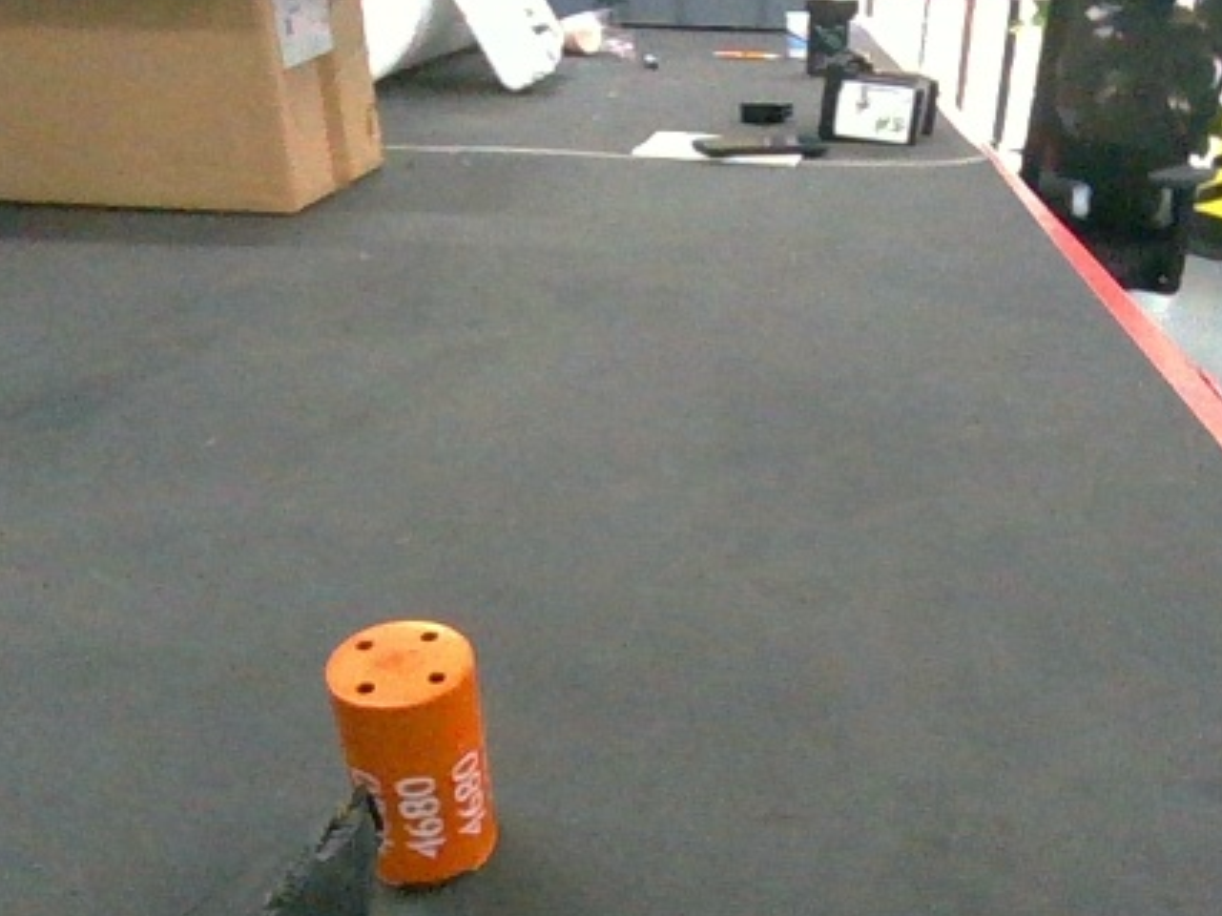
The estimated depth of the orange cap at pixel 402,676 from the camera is 35.7 centimeters.
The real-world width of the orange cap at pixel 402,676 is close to 4.1 centimeters.
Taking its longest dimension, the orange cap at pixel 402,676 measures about 8.8 centimeters.
